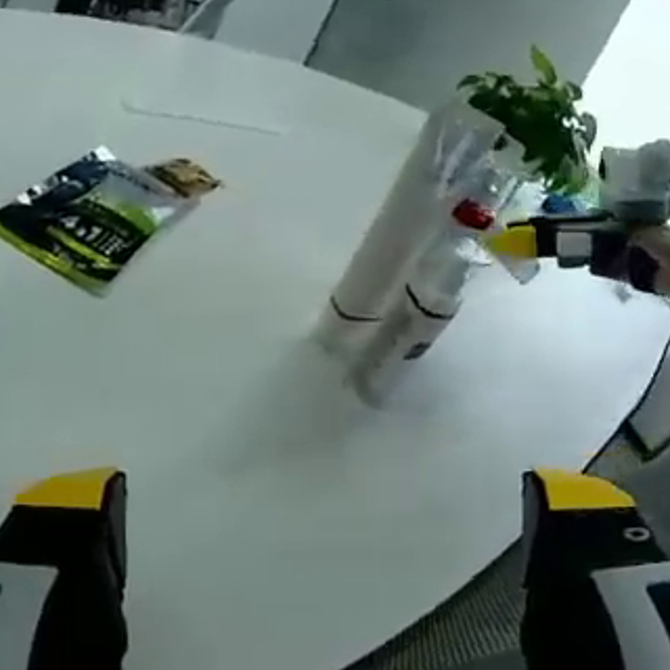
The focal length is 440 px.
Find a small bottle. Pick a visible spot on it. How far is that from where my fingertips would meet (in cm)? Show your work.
Where the fingertips would meet: at (318, 446), depth ≈ 12.4 cm
Small bottle: at (428, 306), depth ≈ 24.8 cm
Ahead = object depth - fingertip depth = 24.8 - 12.4 = 12.4 cm
Right of the fingertips ≈ 6.0 cm
Down from the fingertips ≈ -3.3 cm
Straight-line distance = √(ahead² + right² + down²) = √(12.4² + 6.0² + (-3.3)²) = 14.2 cm
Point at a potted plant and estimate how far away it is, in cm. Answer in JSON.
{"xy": [539, 114], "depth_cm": 89.7}
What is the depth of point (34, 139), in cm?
35.3
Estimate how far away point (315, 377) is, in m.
0.287
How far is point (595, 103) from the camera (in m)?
2.100
